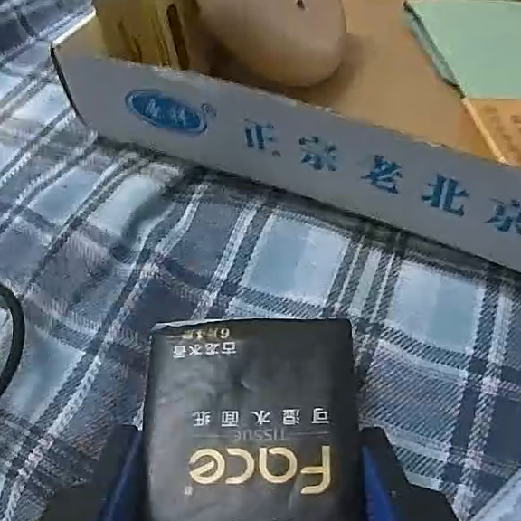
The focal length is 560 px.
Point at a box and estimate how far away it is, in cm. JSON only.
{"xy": [386, 144], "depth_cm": 13.6}
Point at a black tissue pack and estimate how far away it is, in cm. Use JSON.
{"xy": [251, 507], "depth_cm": 10.3}
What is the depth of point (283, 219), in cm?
16.9
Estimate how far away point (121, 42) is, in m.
0.177
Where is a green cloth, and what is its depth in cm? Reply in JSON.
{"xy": [497, 50], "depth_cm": 20.6}
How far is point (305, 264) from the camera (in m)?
0.161
